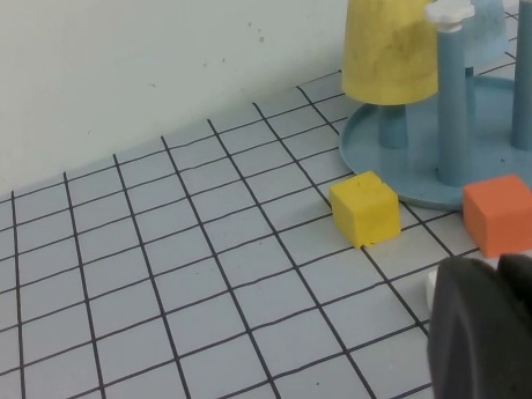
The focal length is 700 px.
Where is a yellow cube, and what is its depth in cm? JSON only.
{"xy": [362, 201], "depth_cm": 47.5}
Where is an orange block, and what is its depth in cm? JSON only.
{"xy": [501, 207], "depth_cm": 44.5}
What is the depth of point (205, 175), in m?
0.600
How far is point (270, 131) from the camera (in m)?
0.643
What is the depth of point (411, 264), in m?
0.464
